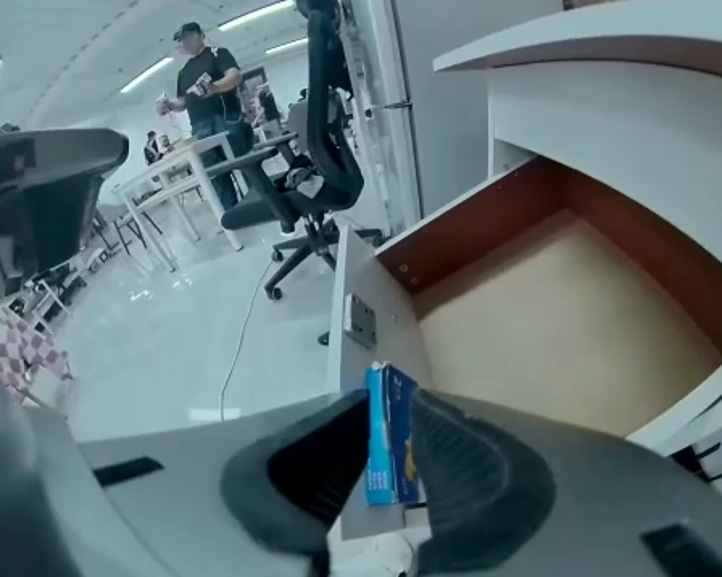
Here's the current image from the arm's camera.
Prompt: Depth-wise, the open drawer @ <571, 316> or the point at <498, 163>: which comes first?
A. the open drawer @ <571, 316> B. the point at <498, 163>
Response: A. the open drawer @ <571, 316>

Prompt: whether the point at <356, 103> is farther from the viewer than the point at <516, 231>
A. No B. Yes
Response: B. Yes

Prompt: Relative to the camera, is the point at <474, 168> farther off than the point at <229, 244>?
A. Yes B. No
Response: B. No

Prompt: How distant is the point at <229, 244> from the point at <279, 286>?
A. 76.7 inches B. 35.9 inches C. 349.9 inches D. 163.8 inches
Response: B. 35.9 inches

